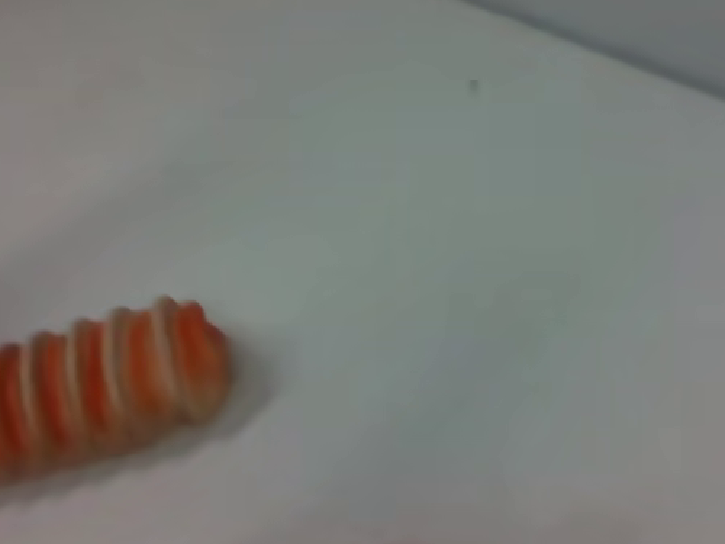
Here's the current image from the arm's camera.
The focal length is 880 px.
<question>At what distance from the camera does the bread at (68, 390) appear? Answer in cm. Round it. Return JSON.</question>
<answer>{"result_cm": 36}</answer>
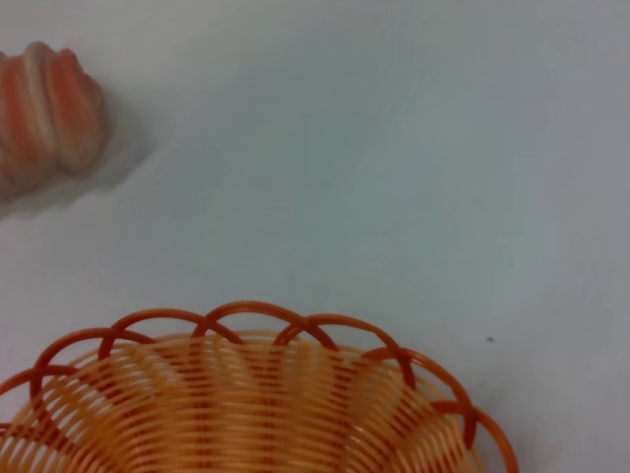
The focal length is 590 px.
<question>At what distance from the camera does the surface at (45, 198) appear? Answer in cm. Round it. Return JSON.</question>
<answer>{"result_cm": 30}</answer>
